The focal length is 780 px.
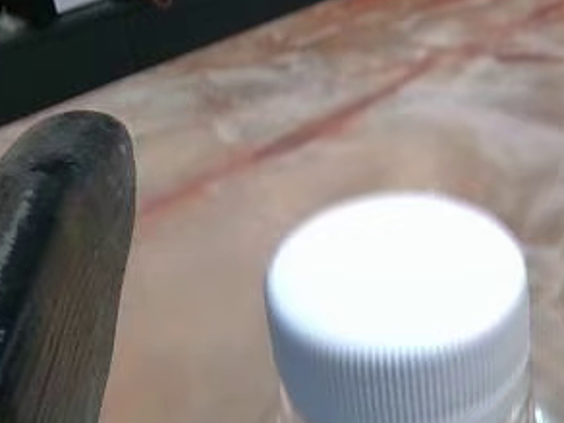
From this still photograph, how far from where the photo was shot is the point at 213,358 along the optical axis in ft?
0.861

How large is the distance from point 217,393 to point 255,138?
0.171m

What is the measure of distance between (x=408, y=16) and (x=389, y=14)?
0.58 inches

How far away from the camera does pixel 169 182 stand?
0.366m

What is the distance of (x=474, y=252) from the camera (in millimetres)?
85

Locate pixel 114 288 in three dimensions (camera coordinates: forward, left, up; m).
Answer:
(0.091, 0.020, -0.009)

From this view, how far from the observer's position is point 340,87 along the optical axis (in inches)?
16.77

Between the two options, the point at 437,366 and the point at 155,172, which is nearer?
the point at 437,366

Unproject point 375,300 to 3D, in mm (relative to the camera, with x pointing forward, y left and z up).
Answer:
(81, -10, -9)

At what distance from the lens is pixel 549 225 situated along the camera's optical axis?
0.298 metres

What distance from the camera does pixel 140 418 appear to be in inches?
9.62

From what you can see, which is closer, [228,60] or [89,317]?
[89,317]

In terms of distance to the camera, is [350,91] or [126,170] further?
[350,91]

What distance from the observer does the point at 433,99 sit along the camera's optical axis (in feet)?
1.307

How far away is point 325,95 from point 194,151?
0.081 m

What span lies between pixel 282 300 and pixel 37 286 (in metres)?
0.028

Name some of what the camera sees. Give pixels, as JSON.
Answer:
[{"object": "clear plastic bottle", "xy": [406, 412]}]

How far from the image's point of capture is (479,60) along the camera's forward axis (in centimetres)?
42.9
